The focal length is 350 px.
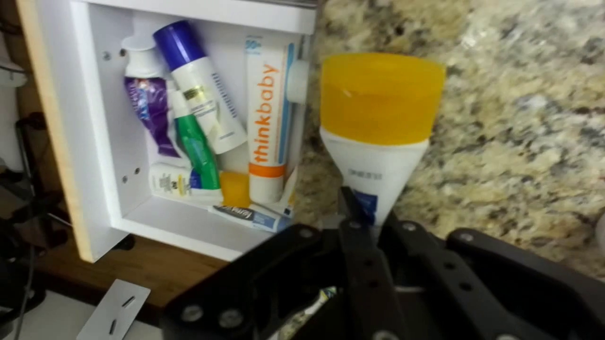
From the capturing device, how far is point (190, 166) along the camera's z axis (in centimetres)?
36.1

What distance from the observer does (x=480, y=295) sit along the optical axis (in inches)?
3.36

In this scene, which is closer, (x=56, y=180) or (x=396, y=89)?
(x=396, y=89)

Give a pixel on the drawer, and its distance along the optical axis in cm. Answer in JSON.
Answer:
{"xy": [90, 118], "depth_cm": 32.9}

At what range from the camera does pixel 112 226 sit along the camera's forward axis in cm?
39.1

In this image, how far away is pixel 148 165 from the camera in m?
0.399

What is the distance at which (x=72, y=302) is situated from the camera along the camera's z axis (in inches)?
70.27

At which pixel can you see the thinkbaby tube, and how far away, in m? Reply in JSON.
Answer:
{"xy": [267, 127], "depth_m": 0.312}

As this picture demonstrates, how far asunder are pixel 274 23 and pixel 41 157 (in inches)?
68.55

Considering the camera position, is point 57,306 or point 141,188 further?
point 57,306

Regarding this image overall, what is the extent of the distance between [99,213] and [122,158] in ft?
0.214

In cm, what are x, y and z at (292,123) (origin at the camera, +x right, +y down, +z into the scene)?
(-0.9, -4.5, 32.1)

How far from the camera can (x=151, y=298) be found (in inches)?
70.11

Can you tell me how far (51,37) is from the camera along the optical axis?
27.5cm

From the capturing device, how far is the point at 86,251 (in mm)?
373

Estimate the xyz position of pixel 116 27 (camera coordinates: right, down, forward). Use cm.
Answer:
(-16.8, -13.0, 31.3)

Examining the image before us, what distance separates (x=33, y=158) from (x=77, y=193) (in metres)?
1.476

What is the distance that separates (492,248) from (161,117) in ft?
1.028

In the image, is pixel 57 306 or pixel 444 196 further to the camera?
pixel 57 306
